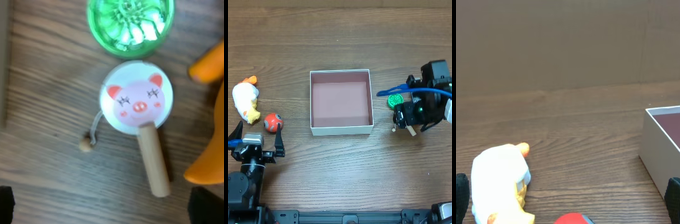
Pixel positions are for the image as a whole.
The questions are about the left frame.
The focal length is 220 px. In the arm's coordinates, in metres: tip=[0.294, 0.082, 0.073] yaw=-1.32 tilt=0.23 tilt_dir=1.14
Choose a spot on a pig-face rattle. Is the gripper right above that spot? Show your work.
Pig-face rattle: at (136, 103)
Where the gripper would land: (116, 135)
Offset right in the picture ~ 0.015 m
Offset up in the picture ~ 0.029 m
Picture right, in the arm's axes = (cos(yaw), sin(yaw)) = (cos(-1.32), sin(-1.32)) = (0.248, -0.969)
Picture up, in the arm's axes = (-sin(yaw), cos(yaw)) = (0.969, 0.248)
Move = offset right * picture right + offset up * picture up = 0.015 * (0.248, -0.969) + 0.029 * (0.969, 0.248) = (0.032, -0.007) m
New position = tip + move = (0.294, 0.082) + (0.032, -0.007) = (0.326, 0.075) m
Distance to move = sqrt(0.032**2 + (-0.007)**2) = 0.033 m
Lined up (within 0.02 m)? 0.033 >= 0.02, so no
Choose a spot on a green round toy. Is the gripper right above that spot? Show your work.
Green round toy: at (131, 24)
Where the gripper would land: (116, 135)
Offset right in the picture ~ 0.009 m
Offset up in the picture ~ 0.078 m
Picture right, in the arm's axes = (cos(yaw), sin(yaw)) = (cos(-1.32), sin(-1.32)) = (0.248, -0.969)
Picture up, in the arm's axes = (-sin(yaw), cos(yaw)) = (0.969, 0.248)
Move = offset right * picture right + offset up * picture up = 0.009 * (0.248, -0.969) + 0.078 * (0.969, 0.248) = (0.078, 0.011) m
New position = tip + move = (0.294, 0.082) + (0.078, 0.011) = (0.372, 0.093) m
Distance to move = sqrt(0.078**2 + 0.011**2) = 0.079 m
Lined up (within 0.02 m)? 0.079 >= 0.02, so no
